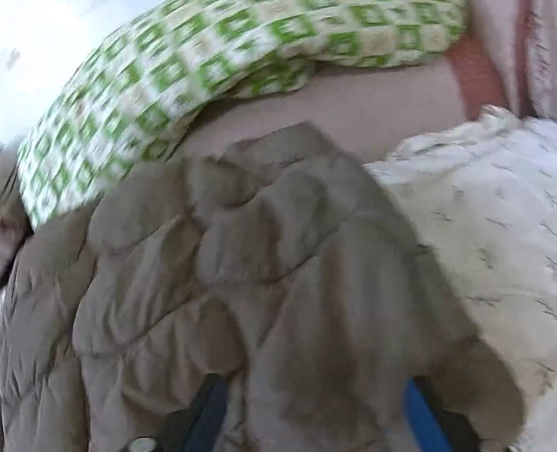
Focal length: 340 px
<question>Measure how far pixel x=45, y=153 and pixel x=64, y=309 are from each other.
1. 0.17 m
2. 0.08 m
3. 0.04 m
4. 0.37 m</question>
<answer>4</answer>
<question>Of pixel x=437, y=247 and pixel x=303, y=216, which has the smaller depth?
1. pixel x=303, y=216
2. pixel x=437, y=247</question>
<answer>1</answer>
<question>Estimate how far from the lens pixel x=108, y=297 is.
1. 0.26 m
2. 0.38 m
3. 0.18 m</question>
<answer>3</answer>
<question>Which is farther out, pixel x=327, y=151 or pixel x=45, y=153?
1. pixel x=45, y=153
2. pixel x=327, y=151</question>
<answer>1</answer>
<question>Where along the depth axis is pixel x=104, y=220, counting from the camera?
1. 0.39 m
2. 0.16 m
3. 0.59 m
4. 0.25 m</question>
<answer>4</answer>
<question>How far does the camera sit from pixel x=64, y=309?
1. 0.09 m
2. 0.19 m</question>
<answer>2</answer>
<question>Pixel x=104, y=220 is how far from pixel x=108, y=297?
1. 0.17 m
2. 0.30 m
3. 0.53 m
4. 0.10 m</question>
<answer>4</answer>
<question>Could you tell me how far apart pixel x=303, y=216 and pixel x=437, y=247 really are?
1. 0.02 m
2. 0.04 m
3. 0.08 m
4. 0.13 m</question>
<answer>4</answer>
